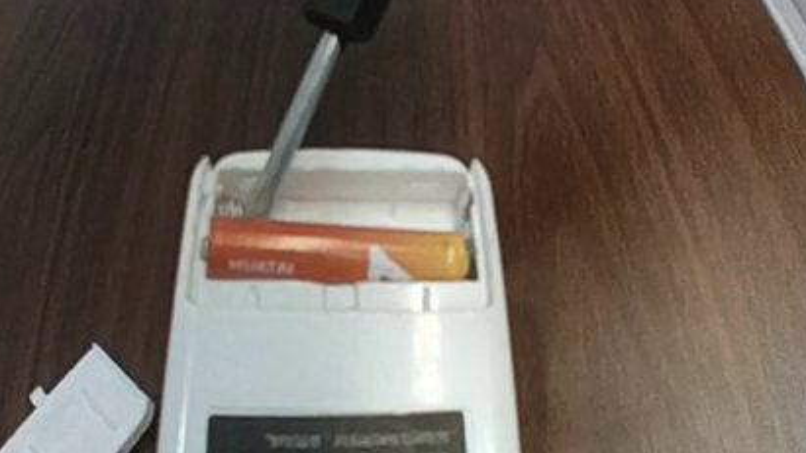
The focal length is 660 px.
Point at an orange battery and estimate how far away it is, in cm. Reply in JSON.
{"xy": [246, 248], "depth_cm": 10.6}
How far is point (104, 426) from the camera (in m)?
0.160
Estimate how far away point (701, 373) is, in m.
0.130
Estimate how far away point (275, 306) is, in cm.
9.9
